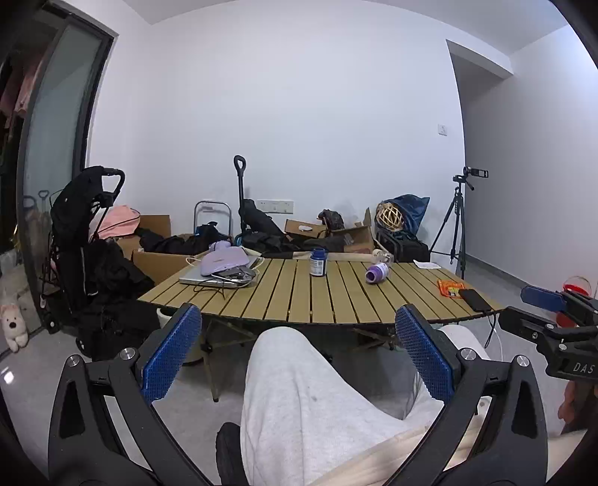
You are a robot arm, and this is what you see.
Measured from the camera, the farther of the spot at pixel (134, 305) and the slatted desk at (299, 299) is the spot at pixel (134, 305).
The camera sees the spot at pixel (360, 126) at a depth of 1.45 m.
From where the picture was taken, the spot at pixel (183, 82) is about 1.40 m away.
Going straight from the slatted desk at (299, 299) to the spot at pixel (111, 154) covers 1.93 m.
Of the spot at pixel (111, 154) and the spot at pixel (185, 373), the one nearer the lens is the spot at pixel (185, 373).
